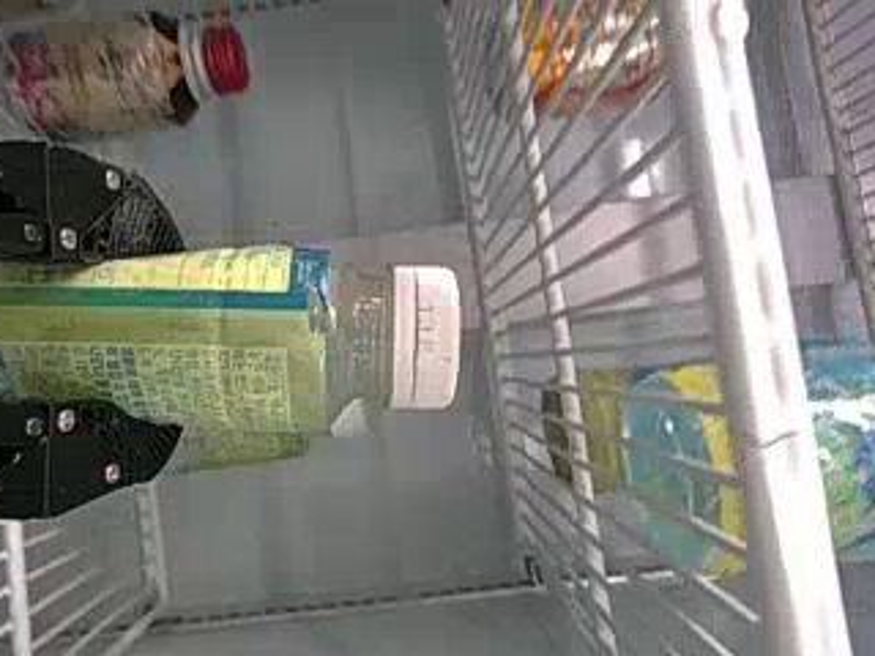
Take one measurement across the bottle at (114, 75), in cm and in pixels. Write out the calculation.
Real size ≈ 13.3 cm
Opposite edges: (6, 87), (248, 61)
Size in the image = √((248 - 6)² + (87 - 61)²) = 243 px
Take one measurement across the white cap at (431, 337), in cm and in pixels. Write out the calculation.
Real size ≈ 1.7 cm
Opposite edges: (395, 336), (460, 339)
Size in the image = √((460 - 395)² + (339 - 336)²) = 65 px
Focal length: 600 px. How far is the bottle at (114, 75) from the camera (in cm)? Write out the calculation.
Depth = focal length · real size / size in the image = 600 · 13.3 / 243 = 32.8 cm
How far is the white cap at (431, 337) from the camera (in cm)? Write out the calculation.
Depth = focal length · real size / size in the image = 600 · 1.7 / 65 = 15.7 cm
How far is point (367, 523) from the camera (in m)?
0.47
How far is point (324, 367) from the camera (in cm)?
15.1
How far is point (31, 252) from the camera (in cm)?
12.8
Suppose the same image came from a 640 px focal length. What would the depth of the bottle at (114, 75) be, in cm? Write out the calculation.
Depth = focal length · real size / size in the image = 640 · 13.3 / 243 = 35.0 cm
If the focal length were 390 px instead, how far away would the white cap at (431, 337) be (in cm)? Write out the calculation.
Depth = focal length · real size / size in the image = 390 · 1.7 / 65 = 10.2 cm
